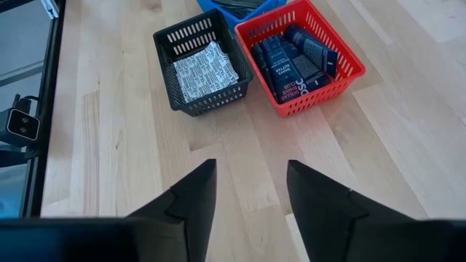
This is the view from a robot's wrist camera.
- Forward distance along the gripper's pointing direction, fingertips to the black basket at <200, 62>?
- 29.4 centimetres
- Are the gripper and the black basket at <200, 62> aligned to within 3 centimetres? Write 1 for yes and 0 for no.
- 0
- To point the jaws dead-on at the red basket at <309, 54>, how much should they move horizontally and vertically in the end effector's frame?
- 9.7 centimetres right; 4.1 centimetres up
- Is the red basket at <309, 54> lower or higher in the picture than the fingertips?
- higher
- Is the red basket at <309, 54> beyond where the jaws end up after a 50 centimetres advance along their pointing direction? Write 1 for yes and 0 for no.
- 0
